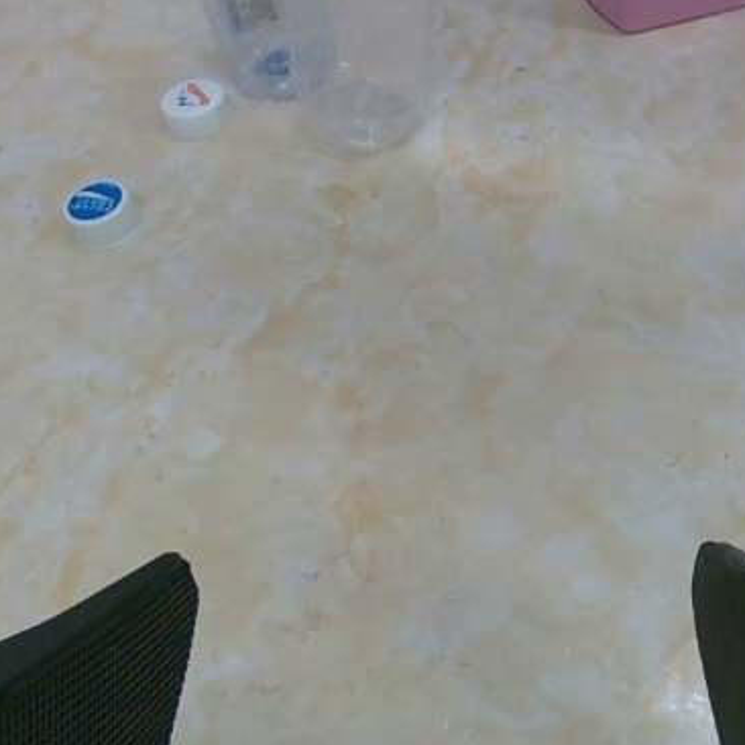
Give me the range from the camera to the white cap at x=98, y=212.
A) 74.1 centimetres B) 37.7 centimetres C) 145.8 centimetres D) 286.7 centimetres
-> B
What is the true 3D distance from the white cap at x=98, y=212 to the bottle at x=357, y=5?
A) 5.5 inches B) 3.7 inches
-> A
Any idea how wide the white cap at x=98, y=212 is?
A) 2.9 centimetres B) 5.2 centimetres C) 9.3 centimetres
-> A
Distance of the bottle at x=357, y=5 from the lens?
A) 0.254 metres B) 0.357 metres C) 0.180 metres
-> B
